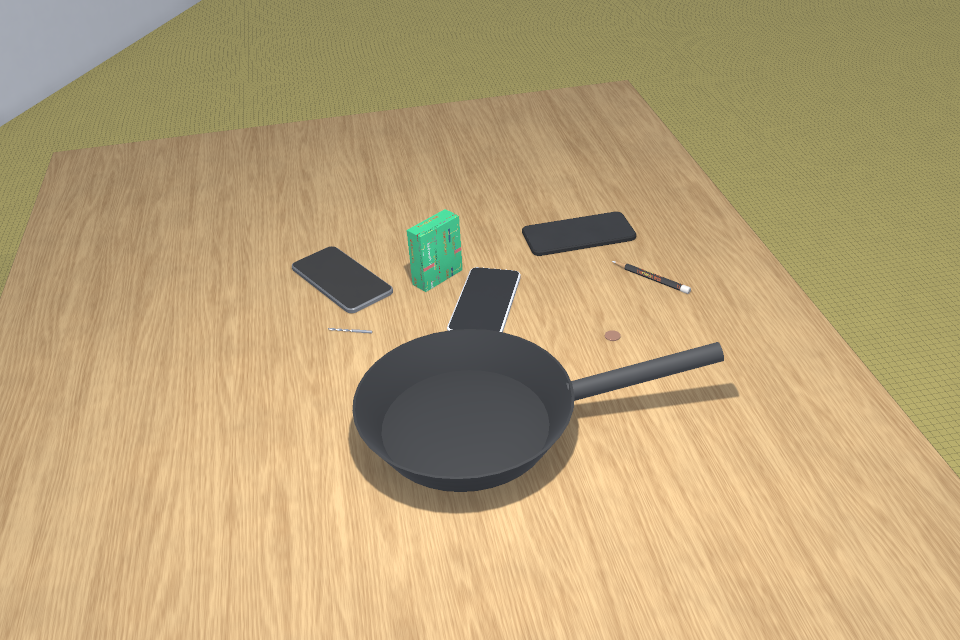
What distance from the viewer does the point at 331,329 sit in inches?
46.84

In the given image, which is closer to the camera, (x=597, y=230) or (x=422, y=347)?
(x=422, y=347)

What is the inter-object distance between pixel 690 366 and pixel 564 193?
50.2cm

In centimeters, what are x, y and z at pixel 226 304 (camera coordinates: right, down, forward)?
(-33.8, -2.1, 124.8)

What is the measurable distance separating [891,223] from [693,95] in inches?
39.43

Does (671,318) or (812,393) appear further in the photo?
(671,318)

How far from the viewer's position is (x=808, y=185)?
2.853 metres

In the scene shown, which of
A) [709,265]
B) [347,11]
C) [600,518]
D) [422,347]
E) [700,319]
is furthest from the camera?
[347,11]

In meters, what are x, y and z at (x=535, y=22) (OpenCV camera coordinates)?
(0.242, -1.296, 4.077)

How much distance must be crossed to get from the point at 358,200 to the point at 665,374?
635 mm

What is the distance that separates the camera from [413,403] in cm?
106.9

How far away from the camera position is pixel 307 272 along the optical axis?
1285 millimetres

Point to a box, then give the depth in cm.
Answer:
[435,250], 122.8 cm

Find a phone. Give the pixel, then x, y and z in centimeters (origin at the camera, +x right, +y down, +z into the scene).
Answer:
(485, 300), at (0.7, -2.5, 121.4)

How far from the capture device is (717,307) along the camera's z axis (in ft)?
3.915

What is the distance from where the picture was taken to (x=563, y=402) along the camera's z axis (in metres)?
1.018

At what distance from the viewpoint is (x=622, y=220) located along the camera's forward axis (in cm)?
135.6

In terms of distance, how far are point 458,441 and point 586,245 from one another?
41.6cm

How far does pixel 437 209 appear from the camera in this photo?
4.661ft
